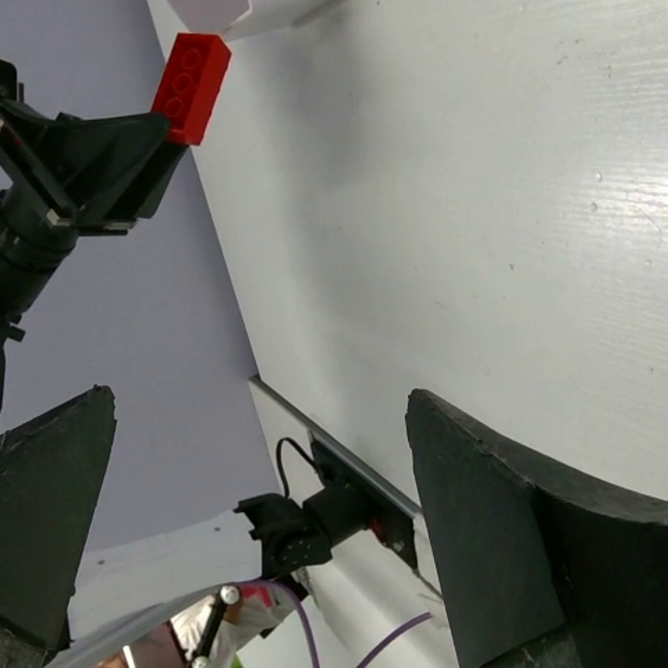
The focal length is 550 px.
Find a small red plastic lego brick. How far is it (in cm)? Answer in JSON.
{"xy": [198, 63], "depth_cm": 33.0}
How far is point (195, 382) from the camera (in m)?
0.84
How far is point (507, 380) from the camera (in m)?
0.35
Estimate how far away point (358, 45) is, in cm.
34.8
